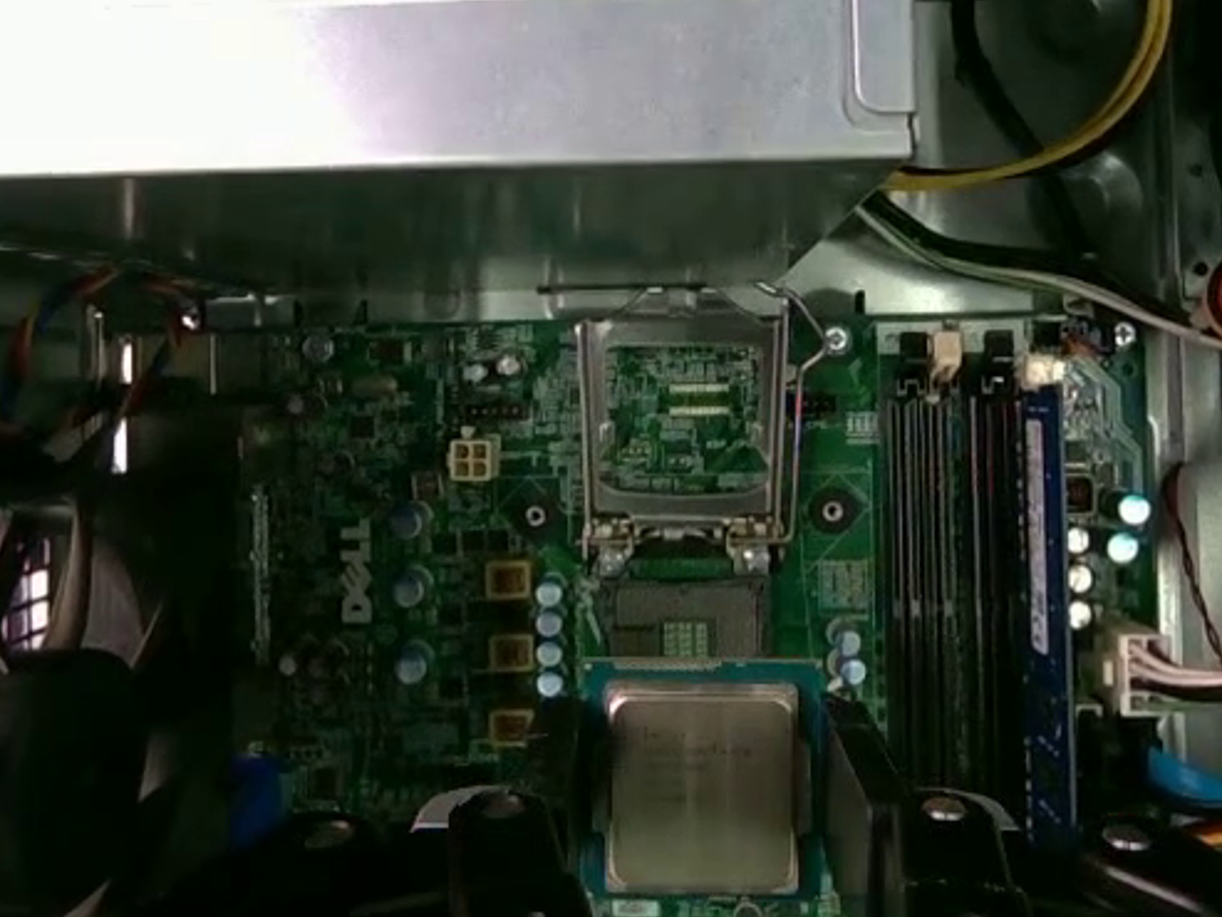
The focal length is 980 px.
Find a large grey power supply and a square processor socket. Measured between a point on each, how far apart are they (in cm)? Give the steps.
Large grey power supply: pixel (402, 16), depth ≈ 11.0 cm
Square processor socket: pixel (705, 821), depth ≈ 14.7 cm
Offset in the image plane ≈ 11.5 cm
Depth offset = 14.7 − 11.0 = 3.7 cm
Total distance = √(offset in the image plane² + depth offset²) = √(11.5² + 3.7²) = 12.1 cm
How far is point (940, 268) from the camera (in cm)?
25.6
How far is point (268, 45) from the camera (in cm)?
11.0
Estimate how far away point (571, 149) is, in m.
0.109
